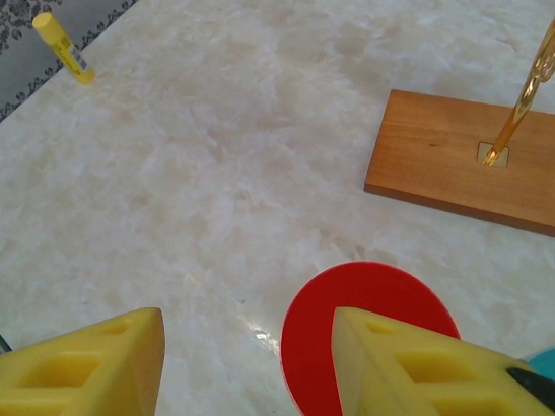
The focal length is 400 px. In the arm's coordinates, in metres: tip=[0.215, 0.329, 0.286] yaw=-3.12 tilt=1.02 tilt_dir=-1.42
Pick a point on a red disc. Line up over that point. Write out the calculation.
Red disc: at (311, 343)
Spot straight below the gripper: (297, 374)
Error right in the image: about 0.008 m
Error up in the image: about 0.013 m
Image right, in the arm's axes = (cos(yaw), sin(yaw)) = (cos(-3.12), sin(-3.12)) = (-1.000, -0.022)
Image up, in the arm's axes = (-sin(yaw), cos(yaw)) = (0.022, -1.000)
Move = error right * image right + error up * image up = 0.008 * (-1.000, -0.022) + 0.013 * (0.022, -1.000) = (-0.008, -0.013) m
Goal = tip + move = (0.215, 0.329) + (-0.008, -0.013) = (0.207, 0.316) m
Length of the move = sqrt((-0.008)^2 + (-0.013)^2) = 0.015 m
Lined up before the move (within 0.02 m)? 0.015 < 0.02, so yes
